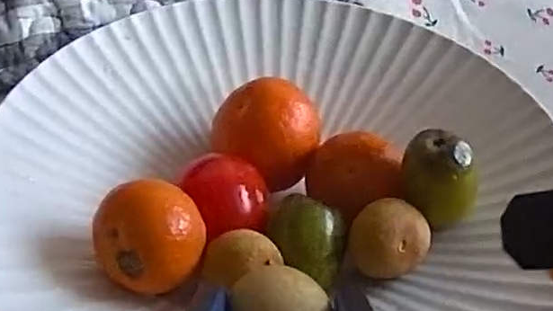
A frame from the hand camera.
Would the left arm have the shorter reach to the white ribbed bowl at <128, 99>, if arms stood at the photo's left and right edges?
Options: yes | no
yes
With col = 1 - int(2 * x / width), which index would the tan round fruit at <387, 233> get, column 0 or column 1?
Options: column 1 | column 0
column 0
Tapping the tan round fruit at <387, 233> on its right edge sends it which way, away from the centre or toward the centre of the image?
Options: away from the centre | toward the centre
toward the centre
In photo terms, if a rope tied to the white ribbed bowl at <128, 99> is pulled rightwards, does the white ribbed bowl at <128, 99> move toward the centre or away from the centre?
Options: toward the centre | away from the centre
toward the centre
